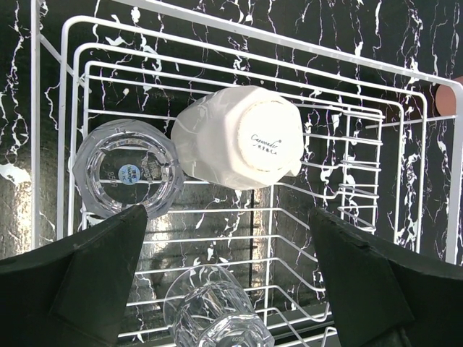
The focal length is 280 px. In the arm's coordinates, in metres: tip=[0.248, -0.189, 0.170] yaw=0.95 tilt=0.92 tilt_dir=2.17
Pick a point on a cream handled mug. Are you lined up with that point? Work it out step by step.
Cream handled mug: at (239, 140)
Going straight down, the gripper lands at: (167, 191)
Gap right in the image ~ 0.016 m
Gap up in the image ~ 0.041 m
Image right, in the arm's axes = (cos(yaw), sin(yaw)) = (cos(0.95), sin(0.95)) = (0.582, 0.813)
Image up, in the arm's axes = (-sin(yaw), cos(yaw)) = (-0.813, 0.582)
Move = gap right * image right + gap up * image up = 0.016 * (0.582, 0.813) + 0.041 * (-0.813, 0.582) = (-0.024, 0.037) m
New position = tip + move = (0.248, -0.189) + (-0.024, 0.037) = (0.224, -0.152) m
Distance to move = sqrt((-0.024)**2 + 0.037**2) = 0.044 m
Lined up (within 0.02 m)? 0.044 >= 0.02, so no
